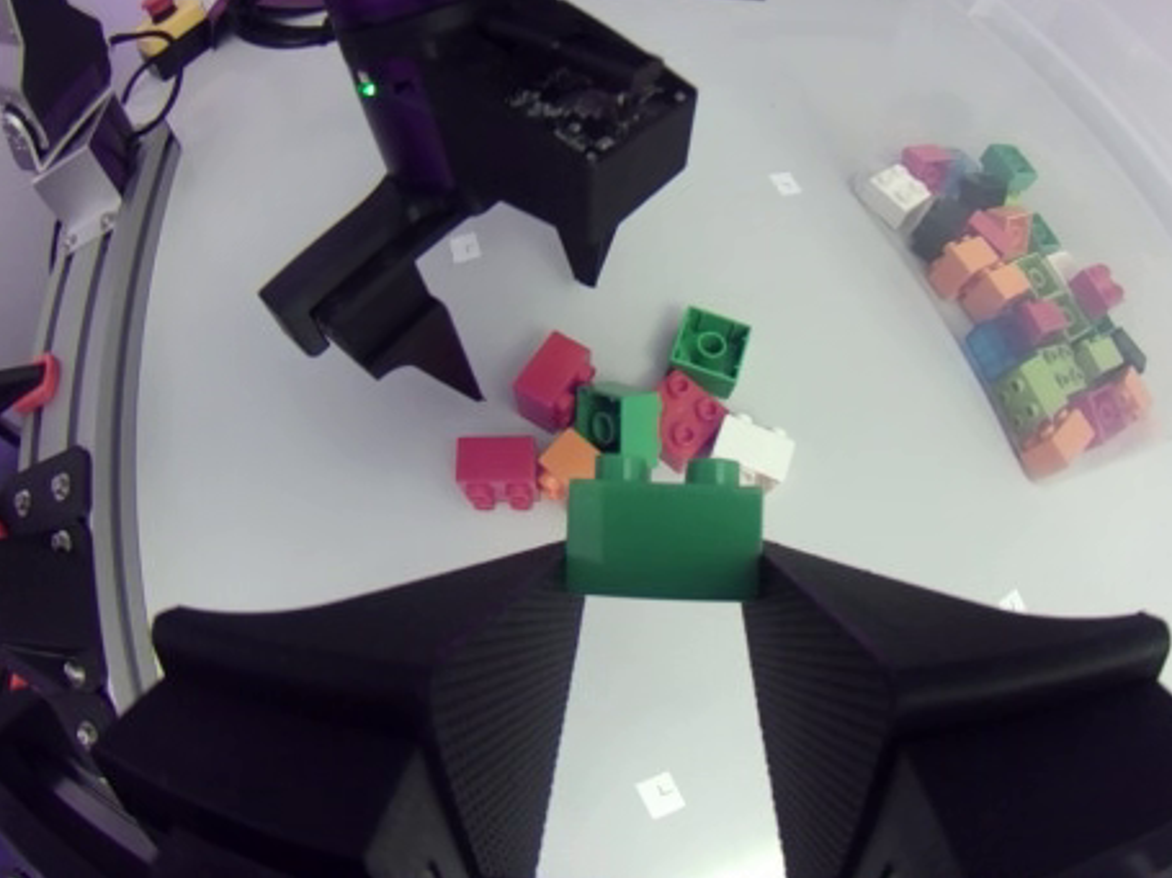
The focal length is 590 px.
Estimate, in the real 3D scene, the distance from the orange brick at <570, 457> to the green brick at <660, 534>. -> Roughly 0.137 m in a straight line.
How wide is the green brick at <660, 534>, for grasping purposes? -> About 0.019 m.
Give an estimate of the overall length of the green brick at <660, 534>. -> 0.031 m or so.
